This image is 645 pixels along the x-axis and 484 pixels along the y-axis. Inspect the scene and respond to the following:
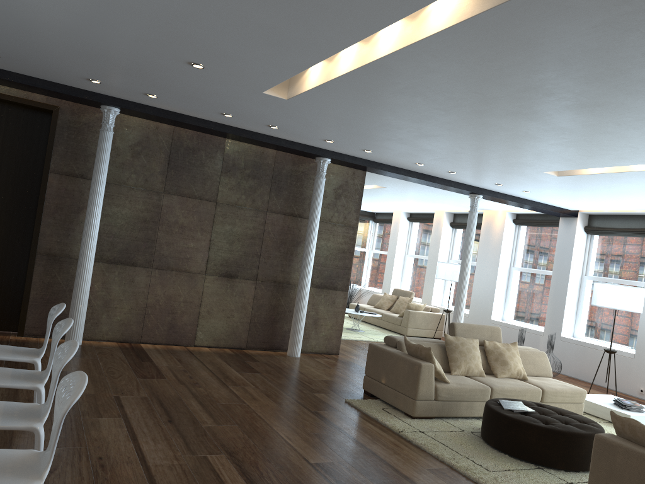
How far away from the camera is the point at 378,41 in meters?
4.12

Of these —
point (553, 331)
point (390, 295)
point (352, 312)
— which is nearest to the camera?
point (553, 331)

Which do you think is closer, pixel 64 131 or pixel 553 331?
pixel 64 131

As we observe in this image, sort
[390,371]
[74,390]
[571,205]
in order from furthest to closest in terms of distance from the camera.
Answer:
[571,205]
[390,371]
[74,390]

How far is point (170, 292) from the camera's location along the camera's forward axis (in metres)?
7.47

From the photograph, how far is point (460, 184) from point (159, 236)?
4.79 meters

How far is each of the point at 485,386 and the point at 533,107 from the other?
3.02 metres

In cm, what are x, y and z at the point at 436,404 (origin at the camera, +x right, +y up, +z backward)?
(116, -166, -571)

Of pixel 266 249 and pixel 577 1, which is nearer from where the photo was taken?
pixel 577 1

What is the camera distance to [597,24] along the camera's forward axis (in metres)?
3.06

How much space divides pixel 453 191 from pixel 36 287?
645 centimetres

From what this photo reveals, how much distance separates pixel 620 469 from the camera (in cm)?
364

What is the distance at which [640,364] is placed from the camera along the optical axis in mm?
8928

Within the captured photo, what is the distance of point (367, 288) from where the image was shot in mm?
17012

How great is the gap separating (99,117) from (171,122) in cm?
87

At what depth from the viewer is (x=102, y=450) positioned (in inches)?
148

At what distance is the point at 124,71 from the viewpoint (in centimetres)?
546

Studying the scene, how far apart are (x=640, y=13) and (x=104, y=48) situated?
4.06 m

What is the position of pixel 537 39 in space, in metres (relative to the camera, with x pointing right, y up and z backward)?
(1.30, 1.22, -3.36)

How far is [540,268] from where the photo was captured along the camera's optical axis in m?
11.4

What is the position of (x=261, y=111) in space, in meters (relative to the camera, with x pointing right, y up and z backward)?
(-0.69, 1.46, -6.24)

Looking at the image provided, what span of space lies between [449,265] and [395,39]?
815cm

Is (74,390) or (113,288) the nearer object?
(74,390)
